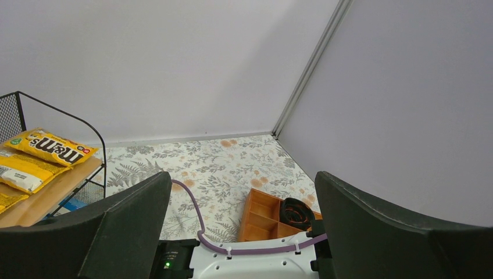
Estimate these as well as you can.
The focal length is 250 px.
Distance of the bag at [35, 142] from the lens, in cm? 41.3 centimetres
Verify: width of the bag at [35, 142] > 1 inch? yes
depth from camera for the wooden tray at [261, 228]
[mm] 676 millimetres
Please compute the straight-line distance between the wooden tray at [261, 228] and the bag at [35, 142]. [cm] 52.7 centimetres
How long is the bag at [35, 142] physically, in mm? 118 millimetres
